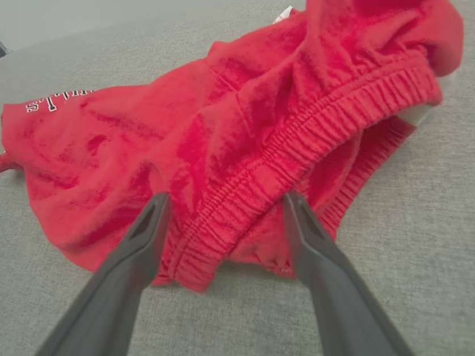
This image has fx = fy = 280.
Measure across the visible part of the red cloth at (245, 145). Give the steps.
Actual span: about 22.8 cm
Edges: (47, 235), (462, 47)
Span in pixels = sqrt((462 - 47)^2 + (235 - 47)^2) = 456 px
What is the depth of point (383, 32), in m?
0.11
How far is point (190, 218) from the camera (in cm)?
11.3
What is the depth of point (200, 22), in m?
0.32
